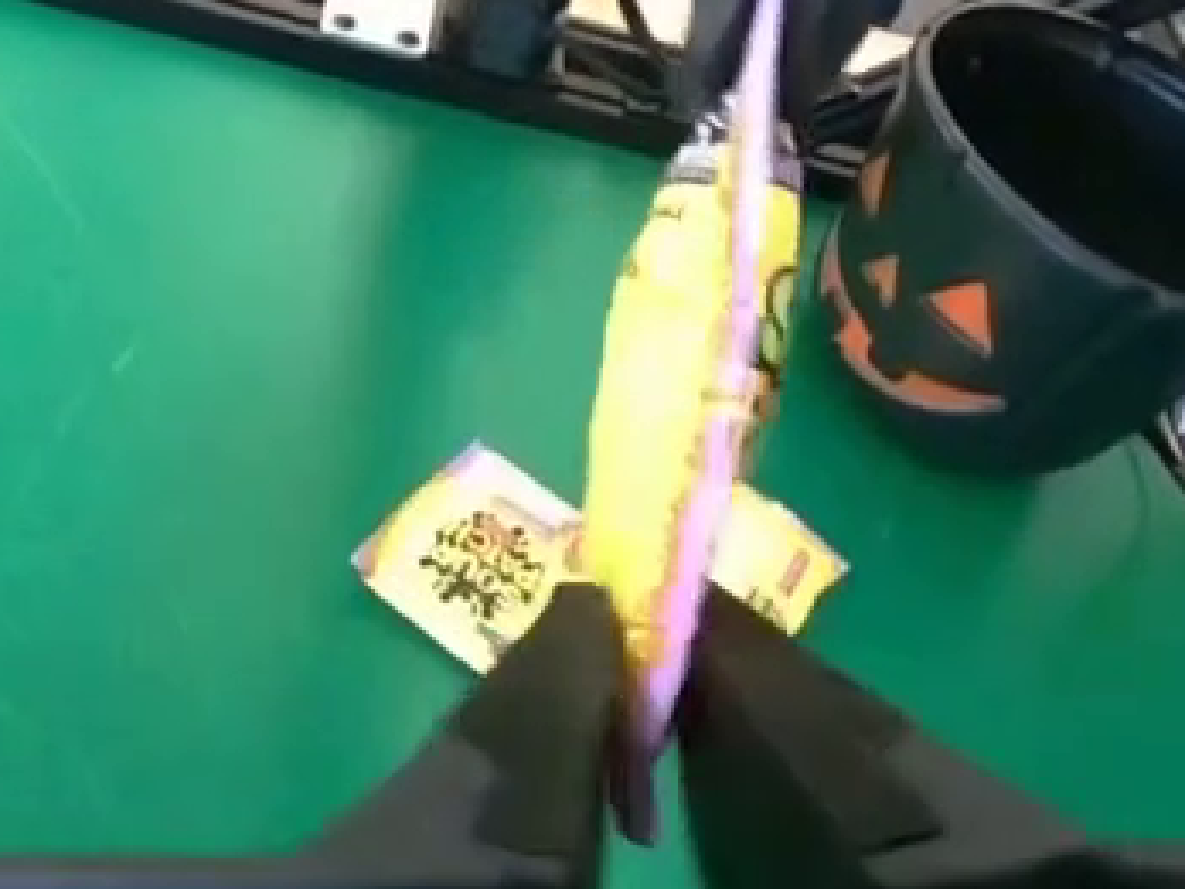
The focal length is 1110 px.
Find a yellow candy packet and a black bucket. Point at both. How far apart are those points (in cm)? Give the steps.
Yellow candy packet: at (468, 556), depth ≈ 38.3 cm
Black bucket: at (1023, 366), depth ≈ 39.9 cm
Gap across the image ≈ 21.1 cm
Depth gap = 39.9 - 38.3 = 1.6 cm
Straight-line distance = √(gap across the image² + depth gap²) = √(21.1² + 1.6²) = 21.2 cm
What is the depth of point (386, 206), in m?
0.479
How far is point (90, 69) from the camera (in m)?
0.477
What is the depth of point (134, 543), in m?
0.359
